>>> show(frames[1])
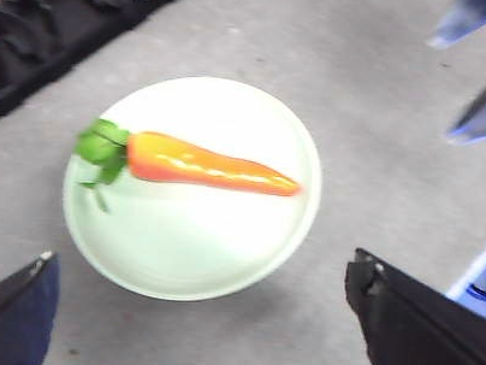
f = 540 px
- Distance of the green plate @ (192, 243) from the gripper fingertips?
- About 0.300 metres.
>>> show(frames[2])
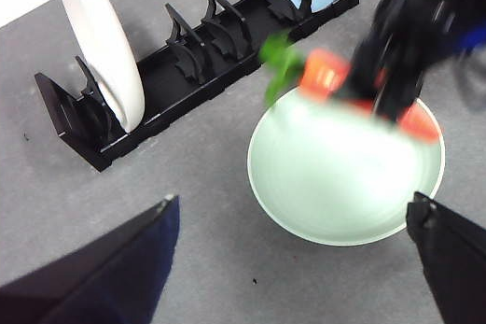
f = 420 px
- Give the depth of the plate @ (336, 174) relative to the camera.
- About 0.447 metres.
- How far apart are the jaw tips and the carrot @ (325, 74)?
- About 0.166 metres.
